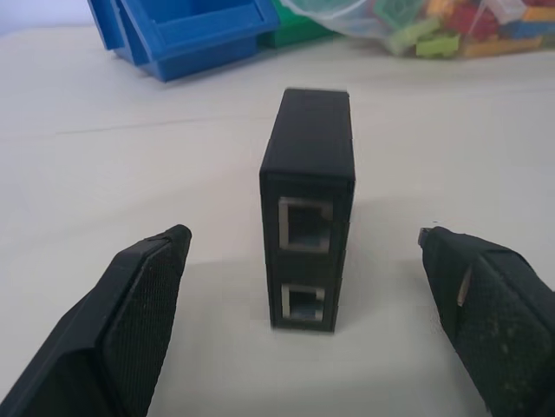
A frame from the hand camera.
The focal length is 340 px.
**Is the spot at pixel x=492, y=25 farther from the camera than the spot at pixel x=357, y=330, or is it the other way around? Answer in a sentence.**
Out of the spot at pixel x=492, y=25 and the spot at pixel x=357, y=330, the one further from the camera is the spot at pixel x=492, y=25.

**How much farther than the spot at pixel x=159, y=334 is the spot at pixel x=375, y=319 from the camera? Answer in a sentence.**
The spot at pixel x=375, y=319 sits deeper in the scene than the spot at pixel x=159, y=334, by 2.2 cm.

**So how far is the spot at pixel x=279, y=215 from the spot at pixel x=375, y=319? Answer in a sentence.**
Taking depth into account, the spot at pixel x=279, y=215 and the spot at pixel x=375, y=319 are 4.6 cm apart.

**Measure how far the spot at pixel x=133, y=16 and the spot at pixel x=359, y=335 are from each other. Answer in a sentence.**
Between the spot at pixel x=133, y=16 and the spot at pixel x=359, y=335, the distance is 27.1 cm.

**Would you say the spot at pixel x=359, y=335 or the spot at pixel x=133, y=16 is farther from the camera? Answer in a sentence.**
Between the spot at pixel x=359, y=335 and the spot at pixel x=133, y=16, the object deeper in the scene is the spot at pixel x=133, y=16.

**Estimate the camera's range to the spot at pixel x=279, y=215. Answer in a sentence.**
The distance between the camera and the spot at pixel x=279, y=215 comes out to 7.7 cm.

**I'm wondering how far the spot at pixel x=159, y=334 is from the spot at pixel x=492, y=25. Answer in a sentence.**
The direct distance between the spot at pixel x=492, y=25 and the spot at pixel x=159, y=334 works out to 32.4 cm.

